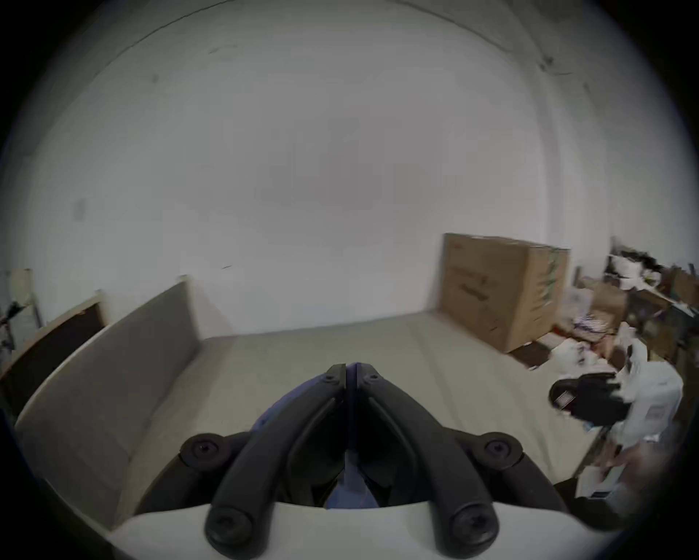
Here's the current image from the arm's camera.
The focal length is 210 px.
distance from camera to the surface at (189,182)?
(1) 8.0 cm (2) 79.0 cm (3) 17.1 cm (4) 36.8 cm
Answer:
2
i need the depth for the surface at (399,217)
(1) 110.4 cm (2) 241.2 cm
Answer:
1
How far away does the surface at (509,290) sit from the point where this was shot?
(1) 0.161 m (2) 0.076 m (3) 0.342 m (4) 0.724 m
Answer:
4
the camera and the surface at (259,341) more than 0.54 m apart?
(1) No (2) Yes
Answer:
2
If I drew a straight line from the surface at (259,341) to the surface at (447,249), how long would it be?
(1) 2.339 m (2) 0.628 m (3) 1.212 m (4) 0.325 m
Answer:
3
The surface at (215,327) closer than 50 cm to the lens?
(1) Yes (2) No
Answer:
2
